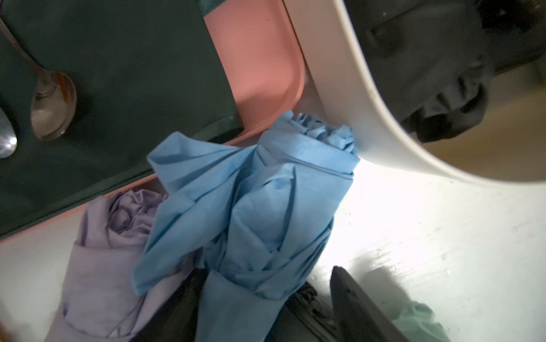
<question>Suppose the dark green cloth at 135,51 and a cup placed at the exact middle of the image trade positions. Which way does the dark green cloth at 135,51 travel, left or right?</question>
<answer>right</answer>
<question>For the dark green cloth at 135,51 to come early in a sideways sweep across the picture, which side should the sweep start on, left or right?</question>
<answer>left</answer>
